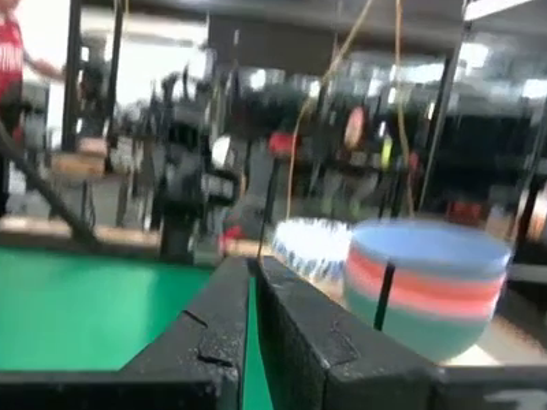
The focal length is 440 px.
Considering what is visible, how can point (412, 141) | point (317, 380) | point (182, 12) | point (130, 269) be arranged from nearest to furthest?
point (317, 380) → point (130, 269) → point (182, 12) → point (412, 141)

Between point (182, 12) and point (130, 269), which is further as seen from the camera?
point (182, 12)

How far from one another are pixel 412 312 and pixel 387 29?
4.023m

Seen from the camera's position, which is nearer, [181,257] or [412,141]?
[181,257]

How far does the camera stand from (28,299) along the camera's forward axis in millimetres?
592

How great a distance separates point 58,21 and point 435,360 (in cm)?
375.8

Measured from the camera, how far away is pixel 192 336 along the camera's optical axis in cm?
6.6

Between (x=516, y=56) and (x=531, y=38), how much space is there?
0.179m

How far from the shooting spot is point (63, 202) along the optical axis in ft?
2.339

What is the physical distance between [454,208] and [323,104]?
1506 mm

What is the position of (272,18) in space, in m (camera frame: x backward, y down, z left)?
(-3.826, -1.583, 0.015)

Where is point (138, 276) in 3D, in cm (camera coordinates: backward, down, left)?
(-74.9, 12.4, 23.2)

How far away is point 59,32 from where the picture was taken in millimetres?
3317

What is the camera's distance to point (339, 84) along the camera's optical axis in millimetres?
4037

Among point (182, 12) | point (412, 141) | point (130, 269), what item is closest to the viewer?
point (130, 269)

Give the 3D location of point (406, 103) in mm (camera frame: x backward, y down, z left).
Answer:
(-4139, -904, -1166)

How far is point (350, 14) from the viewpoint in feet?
12.895

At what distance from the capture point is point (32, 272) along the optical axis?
0.687 m

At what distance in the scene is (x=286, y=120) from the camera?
398.8cm

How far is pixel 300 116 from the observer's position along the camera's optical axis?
4004 millimetres

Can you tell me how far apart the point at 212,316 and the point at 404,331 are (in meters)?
0.382

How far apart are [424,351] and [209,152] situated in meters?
0.362

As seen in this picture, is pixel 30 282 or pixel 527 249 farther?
pixel 527 249
